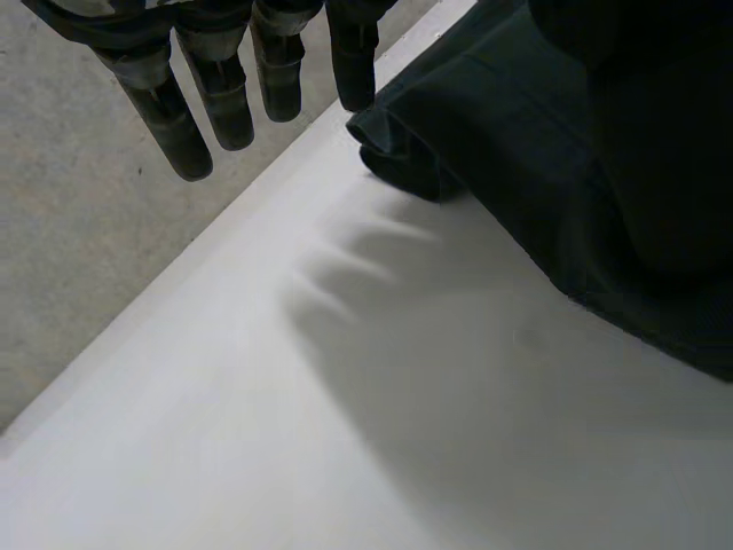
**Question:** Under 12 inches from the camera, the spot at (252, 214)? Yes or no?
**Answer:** no

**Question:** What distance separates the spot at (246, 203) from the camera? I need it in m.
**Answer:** 0.545 meters

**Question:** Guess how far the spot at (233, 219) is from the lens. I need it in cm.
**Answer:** 53.3 centimeters

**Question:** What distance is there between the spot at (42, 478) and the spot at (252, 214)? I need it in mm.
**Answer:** 317 millimeters

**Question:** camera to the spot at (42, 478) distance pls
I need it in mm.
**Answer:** 398 millimeters

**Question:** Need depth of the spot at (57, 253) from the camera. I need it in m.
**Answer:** 0.513 meters

